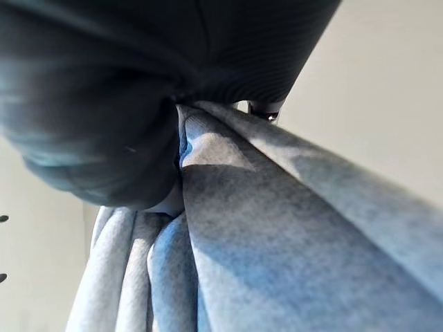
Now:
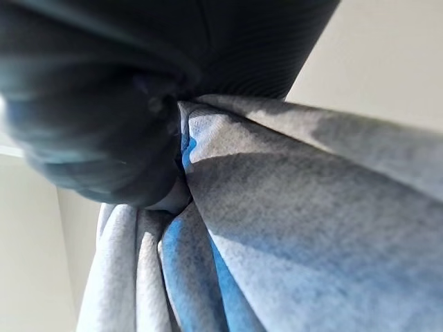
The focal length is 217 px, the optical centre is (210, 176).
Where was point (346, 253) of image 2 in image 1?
moved
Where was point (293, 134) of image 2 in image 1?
moved
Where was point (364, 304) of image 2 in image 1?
out of view
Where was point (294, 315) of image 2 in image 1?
out of view
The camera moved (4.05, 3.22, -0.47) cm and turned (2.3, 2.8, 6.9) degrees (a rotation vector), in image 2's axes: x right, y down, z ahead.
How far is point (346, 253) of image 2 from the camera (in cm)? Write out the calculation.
Match in image 1: it moved, so can't triangulate
Depth by eye ≈ 7.2 cm
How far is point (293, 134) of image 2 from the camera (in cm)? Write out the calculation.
Match in image 1: it moved, so can't triangulate
Depth by eye ≈ 7.5 cm
